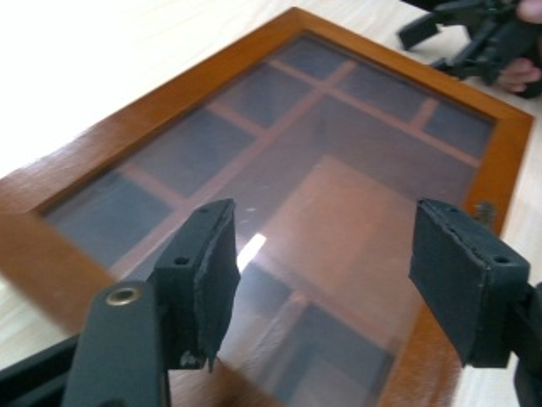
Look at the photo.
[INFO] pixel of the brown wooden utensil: not in view
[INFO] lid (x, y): (329,144)
